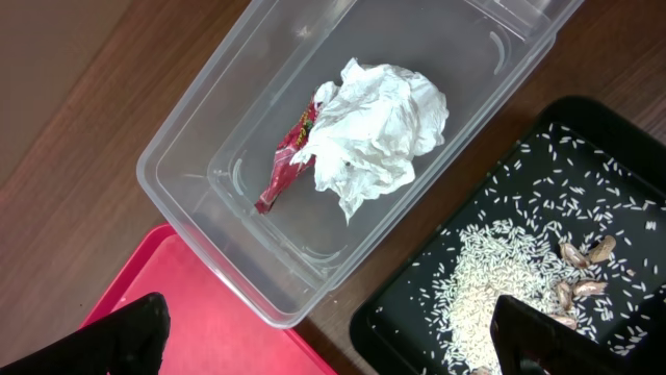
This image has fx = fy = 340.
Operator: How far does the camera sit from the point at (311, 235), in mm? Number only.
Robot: 335
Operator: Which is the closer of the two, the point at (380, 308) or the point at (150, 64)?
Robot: point at (380, 308)
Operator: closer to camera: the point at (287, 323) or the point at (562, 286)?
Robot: point at (287, 323)
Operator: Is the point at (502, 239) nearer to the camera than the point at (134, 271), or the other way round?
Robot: point at (502, 239)
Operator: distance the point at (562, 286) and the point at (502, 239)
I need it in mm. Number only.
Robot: 59
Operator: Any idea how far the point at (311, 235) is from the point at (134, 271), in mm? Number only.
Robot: 216
